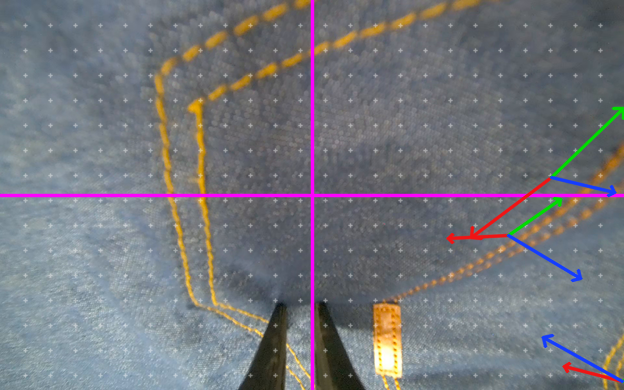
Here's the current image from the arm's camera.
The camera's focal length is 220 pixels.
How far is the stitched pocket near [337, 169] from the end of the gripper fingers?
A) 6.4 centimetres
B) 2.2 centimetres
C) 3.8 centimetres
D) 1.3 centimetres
A)
